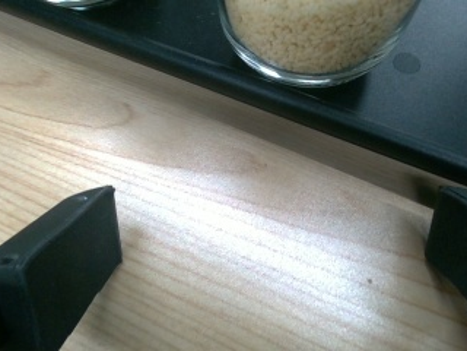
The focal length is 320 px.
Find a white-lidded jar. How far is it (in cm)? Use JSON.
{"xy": [311, 43], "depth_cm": 8.3}
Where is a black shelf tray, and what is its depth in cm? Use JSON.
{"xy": [450, 108], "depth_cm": 10.2}
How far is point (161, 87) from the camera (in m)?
0.123
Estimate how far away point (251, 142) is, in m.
0.112
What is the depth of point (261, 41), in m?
0.089
